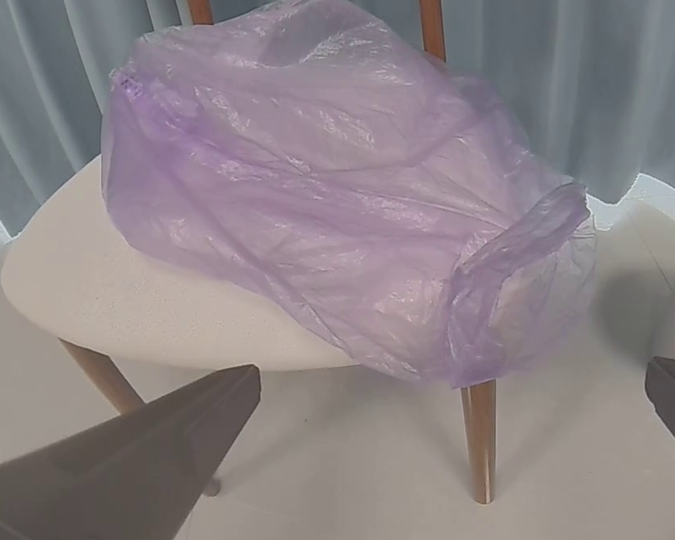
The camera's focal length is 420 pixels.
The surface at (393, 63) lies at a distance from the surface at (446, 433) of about 0.477 m.
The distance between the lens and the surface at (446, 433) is 0.560 m.
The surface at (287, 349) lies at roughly 0.222 m from the camera.
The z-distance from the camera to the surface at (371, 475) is 0.548 m.
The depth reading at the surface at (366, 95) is 0.283 m.
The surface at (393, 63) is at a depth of 0.299 m.
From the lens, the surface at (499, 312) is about 0.153 m away.
